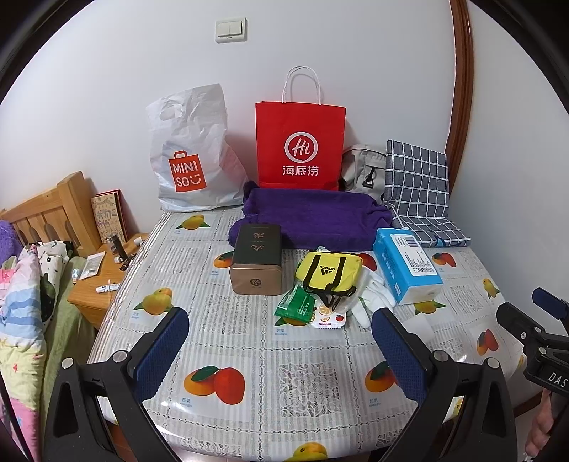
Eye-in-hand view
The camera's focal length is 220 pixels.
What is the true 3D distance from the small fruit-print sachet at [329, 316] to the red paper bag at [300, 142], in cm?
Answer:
42.3 centimeters
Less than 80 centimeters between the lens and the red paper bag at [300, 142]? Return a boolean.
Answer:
true
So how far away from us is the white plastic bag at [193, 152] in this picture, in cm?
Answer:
43.1 centimeters
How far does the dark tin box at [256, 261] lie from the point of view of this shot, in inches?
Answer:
13.3 inches
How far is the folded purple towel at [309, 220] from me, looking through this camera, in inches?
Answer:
21.0 inches
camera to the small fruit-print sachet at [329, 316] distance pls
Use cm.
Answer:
31.7 centimeters
